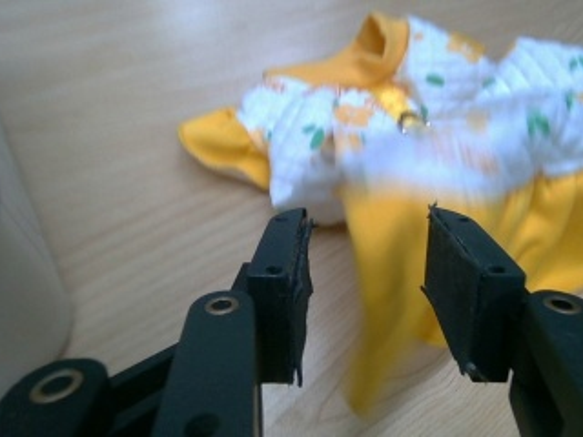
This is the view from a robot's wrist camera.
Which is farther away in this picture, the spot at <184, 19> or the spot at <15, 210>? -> the spot at <184, 19>
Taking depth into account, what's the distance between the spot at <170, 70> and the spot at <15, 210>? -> 7.0 inches
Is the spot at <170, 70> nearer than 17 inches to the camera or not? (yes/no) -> yes
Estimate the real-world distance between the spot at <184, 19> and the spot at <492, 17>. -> 11.5 inches
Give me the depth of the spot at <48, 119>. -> 10.4 inches
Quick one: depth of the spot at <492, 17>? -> 14.6 inches
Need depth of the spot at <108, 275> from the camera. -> 7.7 inches
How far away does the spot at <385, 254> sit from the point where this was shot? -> 5.2 inches
